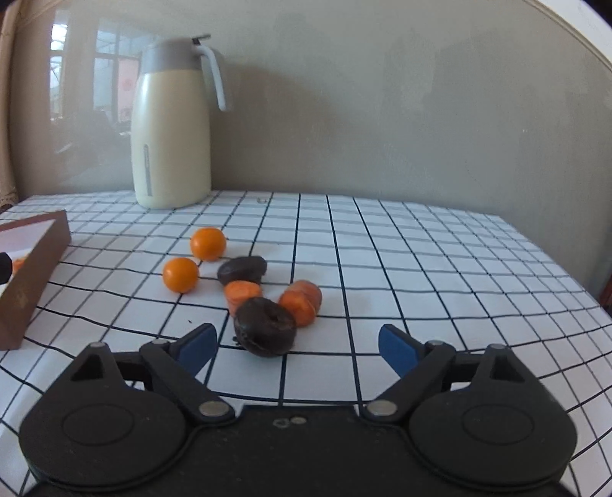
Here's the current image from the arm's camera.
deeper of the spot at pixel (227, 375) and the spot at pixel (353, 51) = spot at pixel (353, 51)
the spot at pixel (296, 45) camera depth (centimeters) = 39.4
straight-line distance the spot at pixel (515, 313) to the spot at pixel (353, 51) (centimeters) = 46.9
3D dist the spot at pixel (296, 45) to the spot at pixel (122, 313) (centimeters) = 48.2
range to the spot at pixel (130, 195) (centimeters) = 47.0
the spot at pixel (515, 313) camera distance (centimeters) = 22.8
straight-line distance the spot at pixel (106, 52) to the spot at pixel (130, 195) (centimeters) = 34.2
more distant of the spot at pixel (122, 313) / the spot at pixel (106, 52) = spot at pixel (106, 52)
